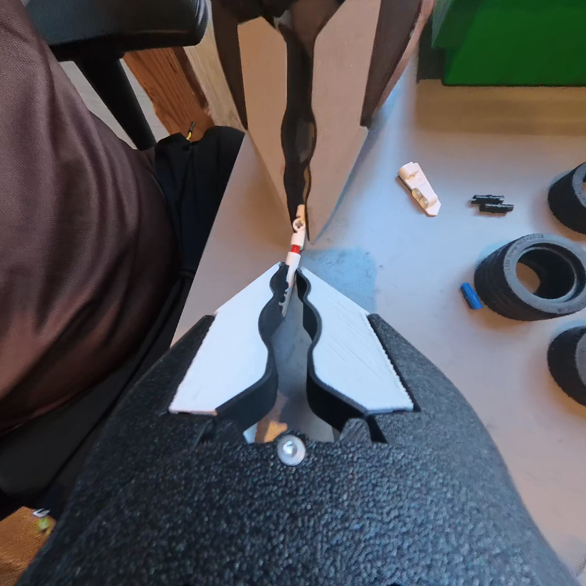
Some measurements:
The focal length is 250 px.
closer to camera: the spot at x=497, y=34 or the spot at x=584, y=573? the spot at x=584, y=573
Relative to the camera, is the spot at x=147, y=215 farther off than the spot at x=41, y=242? yes
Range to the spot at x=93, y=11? 27.6 centimetres
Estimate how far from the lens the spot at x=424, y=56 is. 19.1 centimetres
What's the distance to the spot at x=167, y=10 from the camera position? 26.9 centimetres
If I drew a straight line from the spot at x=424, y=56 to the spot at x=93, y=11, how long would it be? 36.1 centimetres
